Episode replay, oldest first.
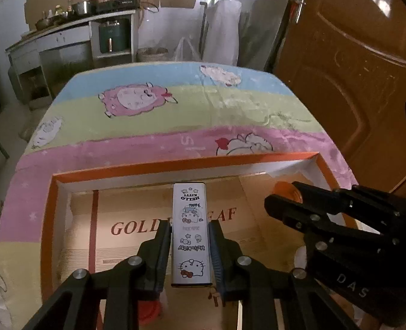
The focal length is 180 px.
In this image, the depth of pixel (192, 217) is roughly 5 inches.
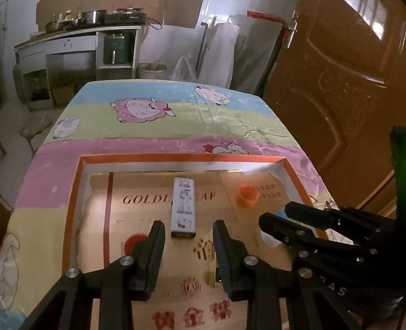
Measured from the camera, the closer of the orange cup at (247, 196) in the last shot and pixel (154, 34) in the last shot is the orange cup at (247, 196) in the last shot.
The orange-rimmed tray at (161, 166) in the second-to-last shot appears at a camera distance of 6 inches.
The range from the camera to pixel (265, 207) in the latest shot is 9 inches.
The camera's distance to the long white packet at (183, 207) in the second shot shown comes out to 8 inches.
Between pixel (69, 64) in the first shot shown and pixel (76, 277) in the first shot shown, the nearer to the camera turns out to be pixel (76, 277) in the first shot shown.
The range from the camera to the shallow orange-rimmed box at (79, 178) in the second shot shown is 7 inches.
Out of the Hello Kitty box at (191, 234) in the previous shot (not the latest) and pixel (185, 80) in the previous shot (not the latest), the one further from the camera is pixel (185, 80) in the previous shot (not the latest).
